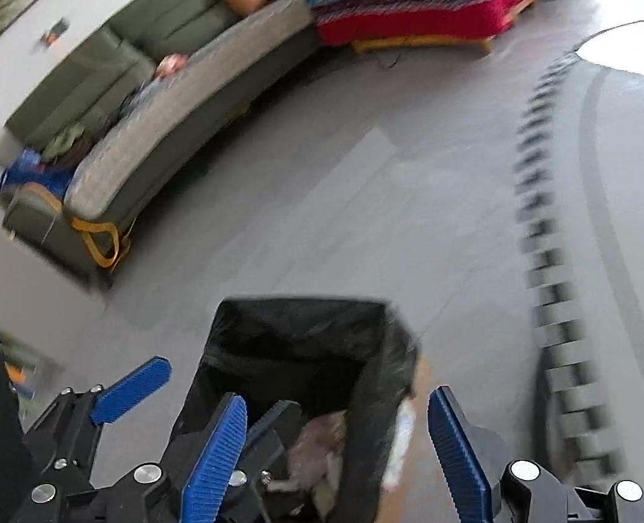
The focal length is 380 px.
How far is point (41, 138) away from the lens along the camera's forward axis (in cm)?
140.9

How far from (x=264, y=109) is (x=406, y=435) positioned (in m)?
1.616

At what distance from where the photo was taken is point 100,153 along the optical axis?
122.3 centimetres

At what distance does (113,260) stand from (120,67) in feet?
3.404

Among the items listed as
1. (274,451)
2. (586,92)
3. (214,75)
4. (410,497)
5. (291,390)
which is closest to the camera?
(274,451)

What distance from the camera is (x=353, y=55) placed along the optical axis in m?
1.666

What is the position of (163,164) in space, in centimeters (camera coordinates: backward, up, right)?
(-140.0, 40.2, -63.8)

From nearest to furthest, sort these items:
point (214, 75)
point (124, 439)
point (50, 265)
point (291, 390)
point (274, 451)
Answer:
point (274, 451)
point (291, 390)
point (124, 439)
point (50, 265)
point (214, 75)

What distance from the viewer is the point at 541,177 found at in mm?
227

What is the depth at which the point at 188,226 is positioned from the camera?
1.374 meters

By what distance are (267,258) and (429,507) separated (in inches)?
29.14

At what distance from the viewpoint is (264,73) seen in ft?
4.942

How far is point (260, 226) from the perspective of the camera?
1.127 meters

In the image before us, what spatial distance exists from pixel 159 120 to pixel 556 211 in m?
1.420

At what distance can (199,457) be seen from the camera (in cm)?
7.8

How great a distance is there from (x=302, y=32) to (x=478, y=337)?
5.008ft

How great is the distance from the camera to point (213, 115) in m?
1.453

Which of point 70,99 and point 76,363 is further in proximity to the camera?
point 70,99

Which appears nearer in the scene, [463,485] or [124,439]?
[463,485]

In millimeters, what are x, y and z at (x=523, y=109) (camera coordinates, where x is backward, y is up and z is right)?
(-902, 446, 558)

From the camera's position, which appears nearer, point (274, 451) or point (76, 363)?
point (274, 451)

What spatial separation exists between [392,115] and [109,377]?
1.276m

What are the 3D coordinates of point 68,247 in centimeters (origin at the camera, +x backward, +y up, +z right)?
(-122.8, 8.3, -97.9)
